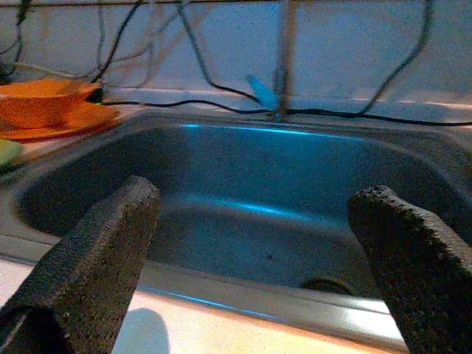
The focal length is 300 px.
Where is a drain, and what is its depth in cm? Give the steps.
Pixel: (318, 284)
Opposite edges: (305, 282), (347, 288)
Apparent size = sqrt((347 - 305)**2 + (288 - 282)**2) = 42 px
Real size ~ 5.7 cm
Distance = focal length * real size / apparent size = 300 * 5.7 / 42 = 40.7 cm
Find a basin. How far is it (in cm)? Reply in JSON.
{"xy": [254, 240], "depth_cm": 48.5}
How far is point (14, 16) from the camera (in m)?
0.639
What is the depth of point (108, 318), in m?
0.067
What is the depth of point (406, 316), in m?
0.075
